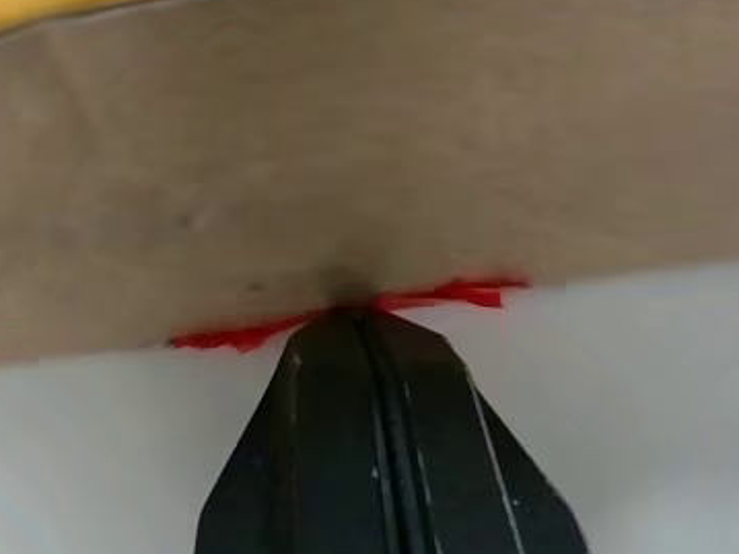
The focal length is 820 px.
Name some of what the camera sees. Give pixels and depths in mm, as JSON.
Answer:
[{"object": "red tape", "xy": [435, 297], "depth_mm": 103}]

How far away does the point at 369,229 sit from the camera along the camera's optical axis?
0.247 feet

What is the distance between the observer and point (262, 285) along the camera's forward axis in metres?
0.09

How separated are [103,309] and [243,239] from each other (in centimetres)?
2.3

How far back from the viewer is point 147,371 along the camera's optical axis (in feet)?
0.33

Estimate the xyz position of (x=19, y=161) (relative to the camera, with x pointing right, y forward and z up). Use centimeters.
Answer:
(-2.5, 5.6, 0.8)

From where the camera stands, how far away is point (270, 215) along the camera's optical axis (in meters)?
0.07

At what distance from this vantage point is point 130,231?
2.61 inches

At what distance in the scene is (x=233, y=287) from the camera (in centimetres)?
8.5

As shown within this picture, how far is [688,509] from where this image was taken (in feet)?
0.33

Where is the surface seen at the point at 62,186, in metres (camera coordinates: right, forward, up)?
(-0.023, 0.059, 0.007)

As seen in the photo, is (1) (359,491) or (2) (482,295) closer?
(1) (359,491)

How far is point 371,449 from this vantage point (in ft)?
0.21

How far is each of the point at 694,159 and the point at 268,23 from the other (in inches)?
1.62

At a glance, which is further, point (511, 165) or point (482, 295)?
point (482, 295)

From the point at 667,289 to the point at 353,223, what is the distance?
5.5 centimetres

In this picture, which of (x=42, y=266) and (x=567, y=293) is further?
(x=567, y=293)
